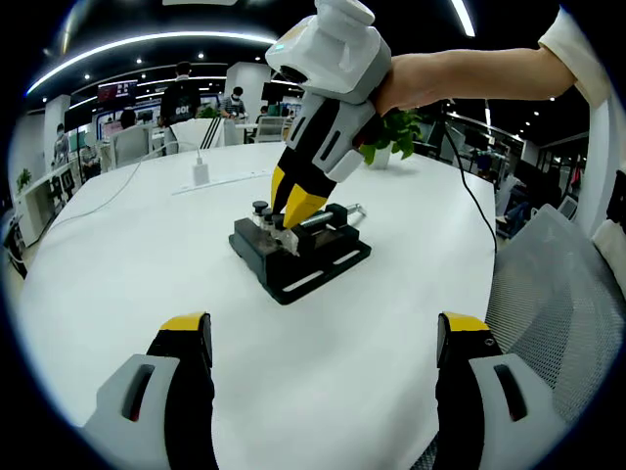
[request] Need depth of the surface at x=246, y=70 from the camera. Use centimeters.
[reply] ~432.3 centimeters.
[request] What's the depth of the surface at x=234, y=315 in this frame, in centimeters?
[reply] ~16.6 centimeters.
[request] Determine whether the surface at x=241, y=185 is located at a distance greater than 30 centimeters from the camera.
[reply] Yes.
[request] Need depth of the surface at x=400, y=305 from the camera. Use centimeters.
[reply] ~19.7 centimeters.
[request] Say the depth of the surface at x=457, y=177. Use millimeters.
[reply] ~1039 millimeters.
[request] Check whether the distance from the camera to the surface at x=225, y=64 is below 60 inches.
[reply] No.
